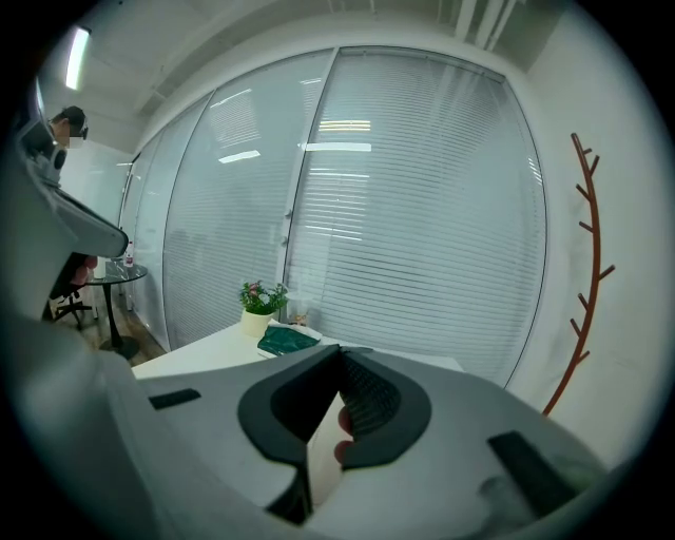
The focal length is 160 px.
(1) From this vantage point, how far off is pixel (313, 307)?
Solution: around 23.1 inches
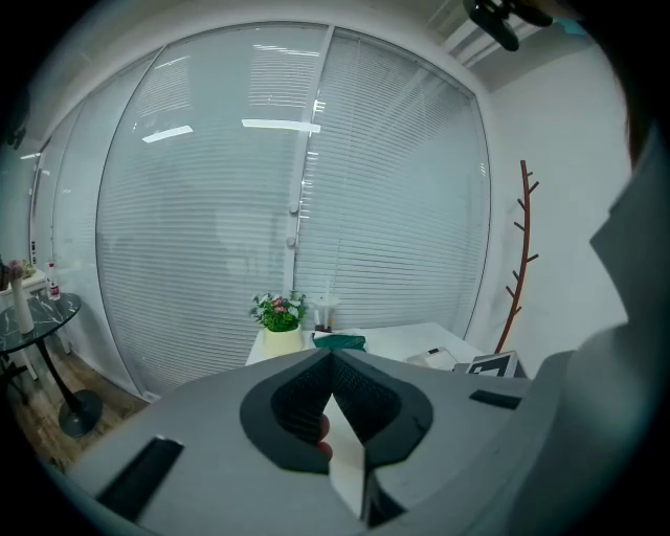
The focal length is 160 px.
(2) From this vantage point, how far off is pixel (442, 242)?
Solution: around 26.1 inches
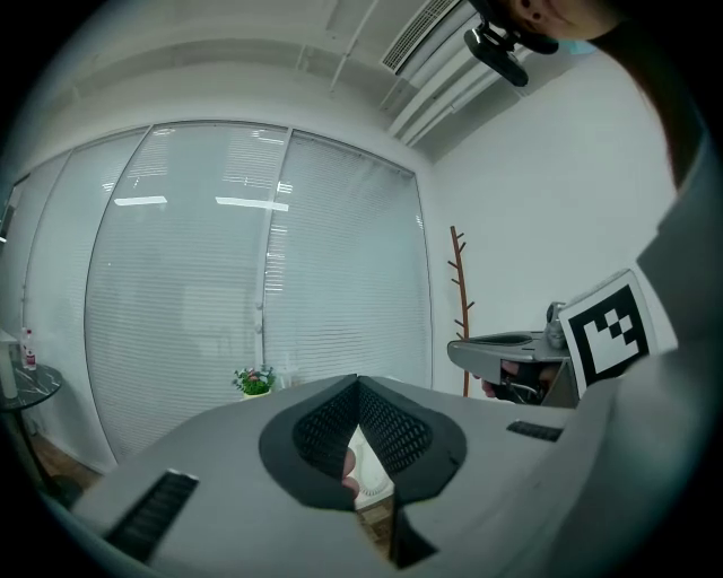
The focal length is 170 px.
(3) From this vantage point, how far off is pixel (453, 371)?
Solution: around 48.1 inches
